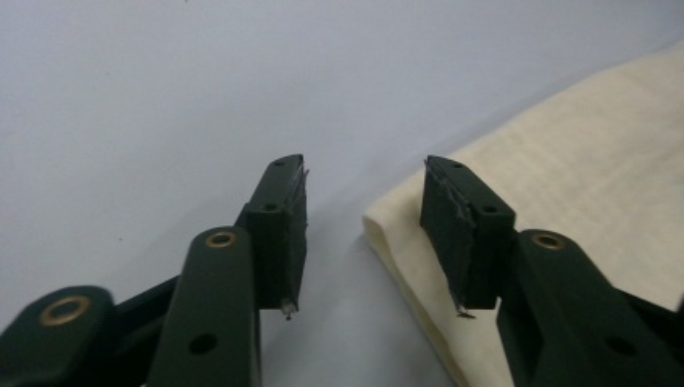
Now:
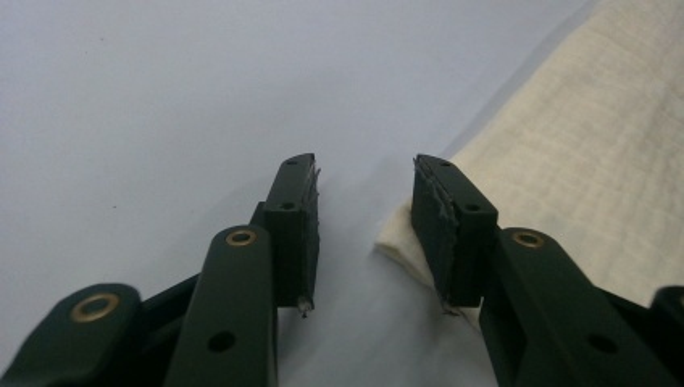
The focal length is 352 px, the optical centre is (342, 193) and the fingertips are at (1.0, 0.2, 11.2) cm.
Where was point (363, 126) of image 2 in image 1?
[356, 131]
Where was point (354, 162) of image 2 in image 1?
[345, 165]
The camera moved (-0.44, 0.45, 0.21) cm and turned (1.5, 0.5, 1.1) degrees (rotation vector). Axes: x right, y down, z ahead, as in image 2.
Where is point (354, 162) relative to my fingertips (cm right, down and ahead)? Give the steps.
Same point in image 1: (345, 165)
Lens distortion: small
Corrected for the turn = (345, 165) rotated by (-1.5, -0.5, -1.1) degrees = (341, 174)
Parallax in x = 341 − 354 = -13 px
Pixels from centre = 341 − 342 = -1 px
Depth = (focal length × move right − pixels from centre × move ahead) / parallax = (352 × (-0.44) − (-1) × 0.21) / (-13) = (-154.88 − (-0.21)) / (-13) = -154.67 / (-13) = 11.9 cm
Right of the camera = (x − centre x) × depth / focal length = (354 − 342) × 11.9 / 352 = 0.4 cm
Down from the camera = (y − centre y) × depth / focal length = (162 − 193) × 11.9 / 352 = -1.0 cm
From the fingertips = (right, down, depth) − fingertips = (0.4, -1.0, 11.9) − (1.0, 0.2, 11.2) = (-0.6, -1.2, 0.7) cm
Between the fingers? maybe
